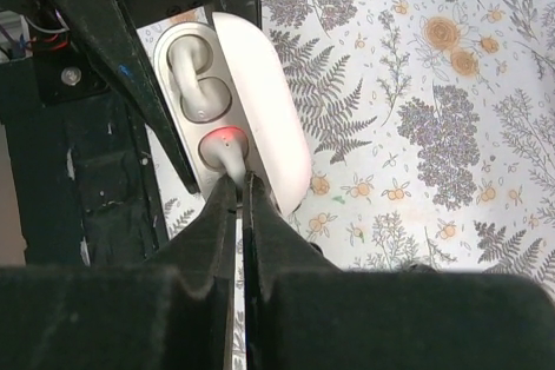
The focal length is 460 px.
Input: In gripper-forward terms, how far away is the white charging case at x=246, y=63 from the tips?
Output: Along the tool axis, the white charging case sits beyond the tool tip by 0.7 inches.
Input: How far to the side of the end effector does the white earbud at x=223, y=149 lie?
Output: The left/right gap between the gripper fingers and the white earbud at x=223, y=149 measures 0.2 inches to the left.
Input: So if I just push forward from here, do I pass within 0.8 inches of the white charging case?
Output: No.
